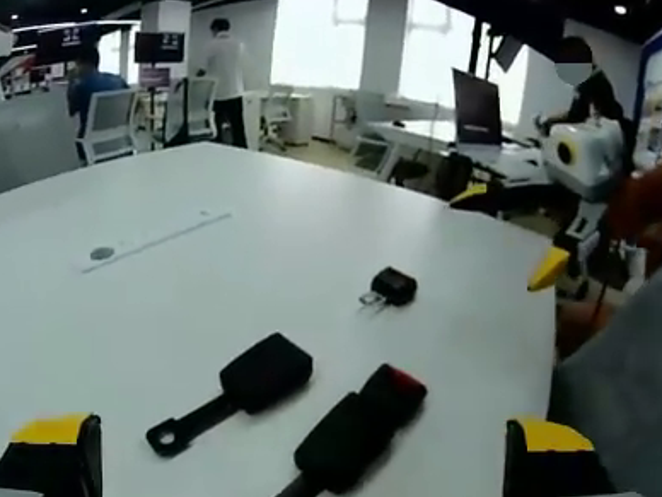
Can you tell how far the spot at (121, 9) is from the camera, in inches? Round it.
Roughly 182 in.
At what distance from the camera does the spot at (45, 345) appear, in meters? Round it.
Approximately 0.28 m.
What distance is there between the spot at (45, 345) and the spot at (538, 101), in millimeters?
Just about 4381 mm.
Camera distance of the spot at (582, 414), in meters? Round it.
Its depth is about 0.27 m.
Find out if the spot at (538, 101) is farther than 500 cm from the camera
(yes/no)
no
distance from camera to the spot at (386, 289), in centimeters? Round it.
Maybe 44 cm.
